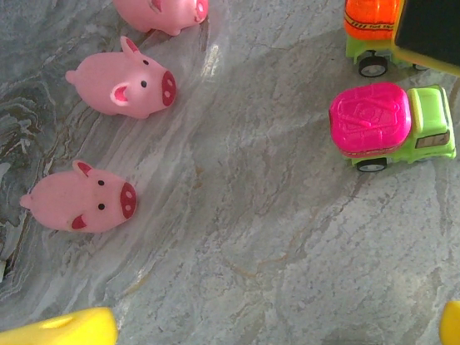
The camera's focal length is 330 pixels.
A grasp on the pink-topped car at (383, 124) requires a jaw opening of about 44 millimeters.
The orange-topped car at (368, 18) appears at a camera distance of 124 millimeters.
